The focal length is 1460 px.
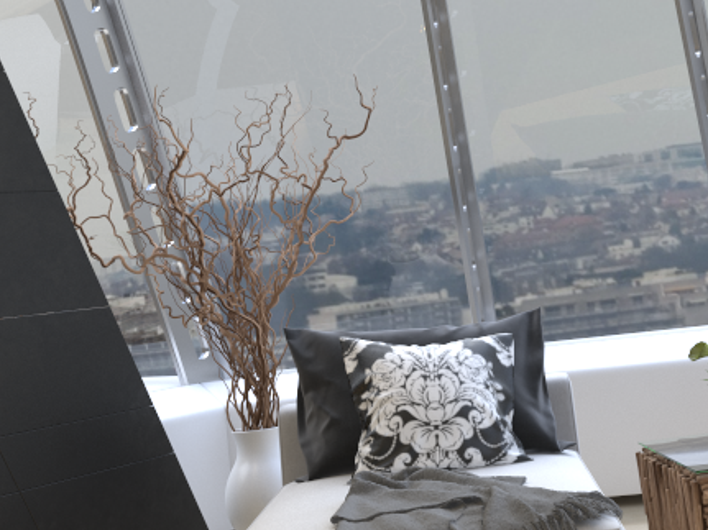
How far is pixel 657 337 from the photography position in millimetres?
6804

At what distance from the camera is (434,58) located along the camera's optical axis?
6560 millimetres

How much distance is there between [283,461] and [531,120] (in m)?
2.11

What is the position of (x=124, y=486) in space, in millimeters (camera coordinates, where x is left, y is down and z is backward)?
(845, 818, -5620)

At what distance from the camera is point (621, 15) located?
6.61 metres

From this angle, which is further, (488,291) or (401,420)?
(488,291)

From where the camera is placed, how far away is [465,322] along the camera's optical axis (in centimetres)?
724

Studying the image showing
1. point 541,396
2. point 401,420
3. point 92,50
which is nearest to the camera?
point 401,420

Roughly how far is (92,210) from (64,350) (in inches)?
63.7

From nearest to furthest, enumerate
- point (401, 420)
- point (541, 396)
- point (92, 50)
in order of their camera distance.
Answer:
point (401, 420)
point (541, 396)
point (92, 50)

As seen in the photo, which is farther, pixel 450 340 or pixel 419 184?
pixel 419 184

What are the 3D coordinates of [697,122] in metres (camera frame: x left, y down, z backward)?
(-1.61, -0.67, -6.68)

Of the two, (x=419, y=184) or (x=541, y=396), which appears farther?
(x=419, y=184)

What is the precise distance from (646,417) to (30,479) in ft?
9.01

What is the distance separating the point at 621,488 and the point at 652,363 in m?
0.58

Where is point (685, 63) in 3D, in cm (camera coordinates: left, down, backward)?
(-154, -94, -661)

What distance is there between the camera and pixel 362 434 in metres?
5.25

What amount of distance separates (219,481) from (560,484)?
275 cm

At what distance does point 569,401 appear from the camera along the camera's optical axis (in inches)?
226

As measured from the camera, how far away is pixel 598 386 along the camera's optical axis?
6.59m

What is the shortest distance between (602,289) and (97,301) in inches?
102

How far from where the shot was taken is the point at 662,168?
6.79 metres

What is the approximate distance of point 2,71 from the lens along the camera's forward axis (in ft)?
17.4
